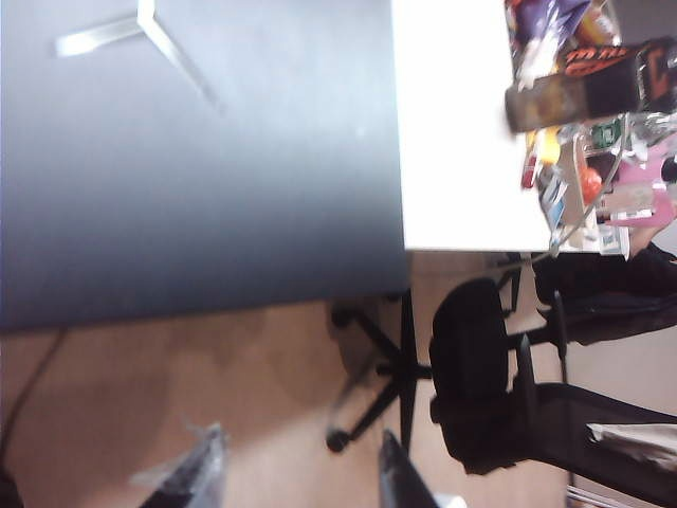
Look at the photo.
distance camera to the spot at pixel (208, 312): 0.16 m
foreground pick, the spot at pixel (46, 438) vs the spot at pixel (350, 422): the spot at pixel (46, 438)
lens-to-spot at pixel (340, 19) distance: 0.25 m
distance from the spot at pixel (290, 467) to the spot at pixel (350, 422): 0.31 m
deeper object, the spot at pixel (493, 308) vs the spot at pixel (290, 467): the spot at pixel (493, 308)
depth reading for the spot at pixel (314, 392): 1.46 m
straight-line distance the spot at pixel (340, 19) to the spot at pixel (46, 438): 0.91 m
